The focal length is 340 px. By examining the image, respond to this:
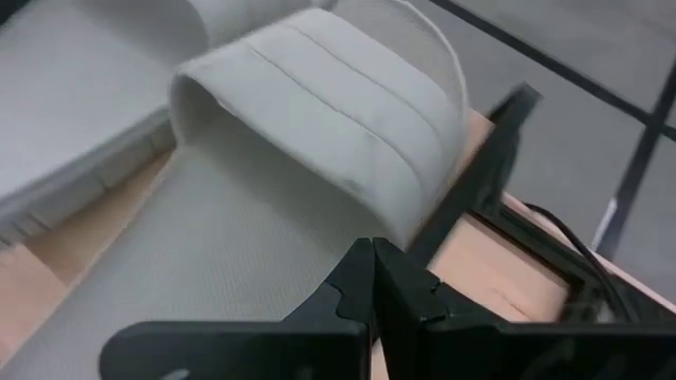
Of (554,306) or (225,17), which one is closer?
(225,17)

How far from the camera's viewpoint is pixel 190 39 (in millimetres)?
138

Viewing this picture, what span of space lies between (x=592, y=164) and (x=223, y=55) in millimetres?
1669

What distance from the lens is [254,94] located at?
11.7 centimetres

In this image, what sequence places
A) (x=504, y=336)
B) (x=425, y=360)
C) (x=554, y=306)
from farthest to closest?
(x=554, y=306), (x=425, y=360), (x=504, y=336)

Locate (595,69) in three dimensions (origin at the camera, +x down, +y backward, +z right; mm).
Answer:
(-580, -1604, 1211)

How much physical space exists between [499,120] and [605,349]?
0.139 metres

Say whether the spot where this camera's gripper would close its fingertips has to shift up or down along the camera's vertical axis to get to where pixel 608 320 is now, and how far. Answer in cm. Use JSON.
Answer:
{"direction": "down", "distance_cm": 9.2}

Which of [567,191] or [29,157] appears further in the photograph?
[567,191]

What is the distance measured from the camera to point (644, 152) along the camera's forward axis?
4.730 feet

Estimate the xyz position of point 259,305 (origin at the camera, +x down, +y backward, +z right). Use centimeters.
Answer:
(4.3, -12.9, -3.0)

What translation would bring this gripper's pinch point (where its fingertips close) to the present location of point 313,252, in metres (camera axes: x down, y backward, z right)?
(0.006, -0.027, -0.021)

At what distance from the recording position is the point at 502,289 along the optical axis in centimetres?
30.7

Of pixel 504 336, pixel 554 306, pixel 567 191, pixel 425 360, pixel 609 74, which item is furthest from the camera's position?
pixel 609 74

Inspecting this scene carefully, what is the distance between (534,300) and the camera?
0.306 metres

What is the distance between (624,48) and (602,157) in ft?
2.310

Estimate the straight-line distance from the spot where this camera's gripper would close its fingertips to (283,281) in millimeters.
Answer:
43

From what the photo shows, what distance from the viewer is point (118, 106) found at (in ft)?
0.464

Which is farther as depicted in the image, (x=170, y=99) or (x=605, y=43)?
(x=605, y=43)

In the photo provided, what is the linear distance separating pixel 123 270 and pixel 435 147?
0.413ft

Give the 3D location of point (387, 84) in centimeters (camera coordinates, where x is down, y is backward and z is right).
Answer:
(-4.1, -13.1, 1.8)

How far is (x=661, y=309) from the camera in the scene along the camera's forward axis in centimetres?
29.6

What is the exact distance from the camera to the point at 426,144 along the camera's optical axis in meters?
0.126

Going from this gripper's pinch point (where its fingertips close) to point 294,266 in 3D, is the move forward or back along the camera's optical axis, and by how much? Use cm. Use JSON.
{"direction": "forward", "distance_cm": 2.5}

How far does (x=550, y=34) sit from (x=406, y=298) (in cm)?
206.3

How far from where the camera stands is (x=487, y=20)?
1665 mm

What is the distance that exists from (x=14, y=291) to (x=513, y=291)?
0.418m
